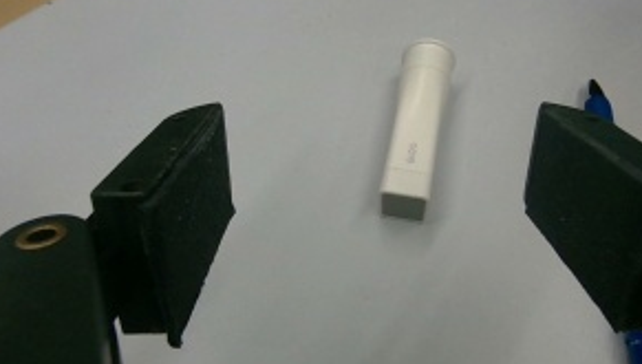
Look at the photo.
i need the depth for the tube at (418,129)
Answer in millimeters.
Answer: 199 millimeters.
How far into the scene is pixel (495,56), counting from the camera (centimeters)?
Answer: 25.1 centimeters.
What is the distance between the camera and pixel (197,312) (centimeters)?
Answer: 18.3 centimeters.
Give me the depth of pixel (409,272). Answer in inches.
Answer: 7.2 inches.
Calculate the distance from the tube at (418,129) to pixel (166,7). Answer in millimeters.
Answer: 194 millimeters.
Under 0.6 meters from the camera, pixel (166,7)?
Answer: Yes.
